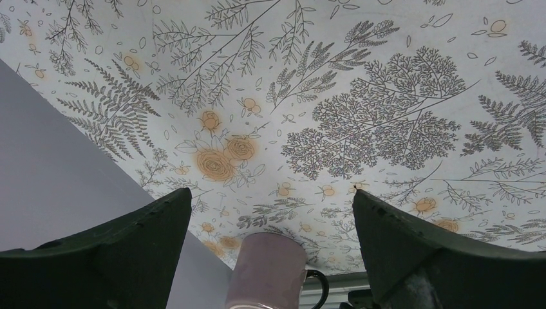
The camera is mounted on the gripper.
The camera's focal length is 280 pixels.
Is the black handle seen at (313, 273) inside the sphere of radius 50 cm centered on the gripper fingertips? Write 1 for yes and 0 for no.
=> 1
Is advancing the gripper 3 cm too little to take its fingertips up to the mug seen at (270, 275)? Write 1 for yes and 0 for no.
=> 0
